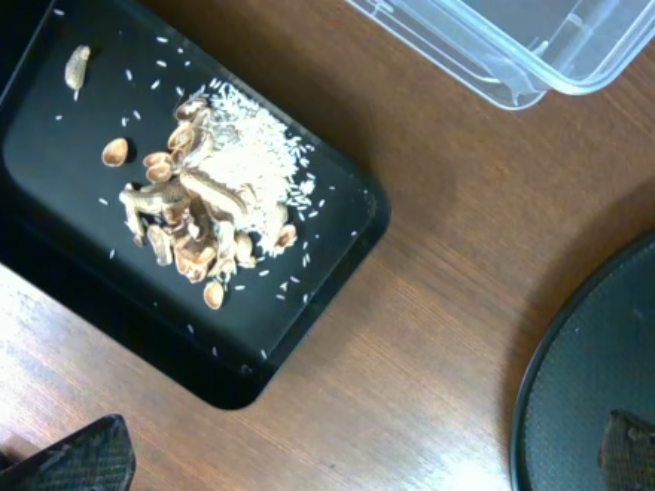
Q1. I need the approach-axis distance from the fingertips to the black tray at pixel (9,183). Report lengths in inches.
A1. 10.1 in or so.

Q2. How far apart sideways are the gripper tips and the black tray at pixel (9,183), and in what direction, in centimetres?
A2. I'd say 25.4 cm to the left.

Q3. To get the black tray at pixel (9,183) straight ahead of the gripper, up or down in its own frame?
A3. Move down.

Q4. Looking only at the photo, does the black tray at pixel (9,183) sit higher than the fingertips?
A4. Yes.

